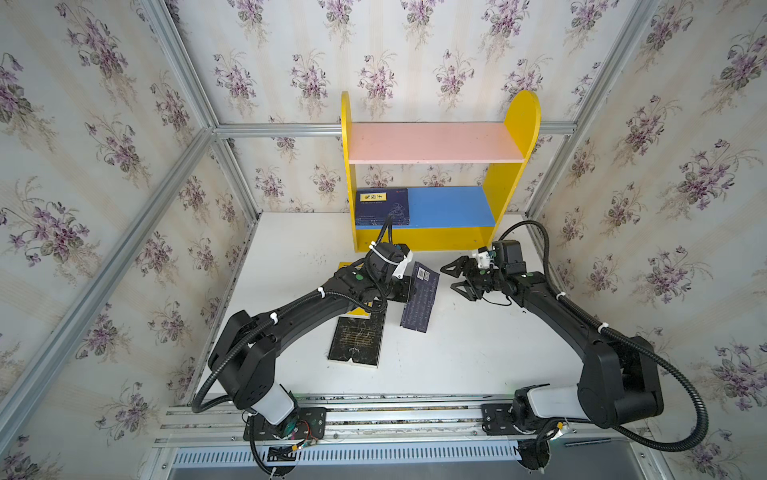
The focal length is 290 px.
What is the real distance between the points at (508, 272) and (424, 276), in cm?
24.3
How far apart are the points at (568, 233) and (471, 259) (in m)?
0.535
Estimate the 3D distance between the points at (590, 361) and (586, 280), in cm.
65.1
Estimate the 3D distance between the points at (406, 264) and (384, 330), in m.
0.271
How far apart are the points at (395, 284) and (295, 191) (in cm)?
71.9
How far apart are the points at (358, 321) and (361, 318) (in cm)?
1.4
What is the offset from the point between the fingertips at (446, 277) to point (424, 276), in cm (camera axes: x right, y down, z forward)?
-6.6, -0.6, -1.0
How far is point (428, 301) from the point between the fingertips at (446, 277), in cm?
9.1
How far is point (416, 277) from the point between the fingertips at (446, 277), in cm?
10.3
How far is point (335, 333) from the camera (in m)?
0.885
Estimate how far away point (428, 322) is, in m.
0.870
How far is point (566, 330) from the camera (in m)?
0.514
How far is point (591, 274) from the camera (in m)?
0.959
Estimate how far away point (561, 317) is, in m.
0.525
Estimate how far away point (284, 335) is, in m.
0.455
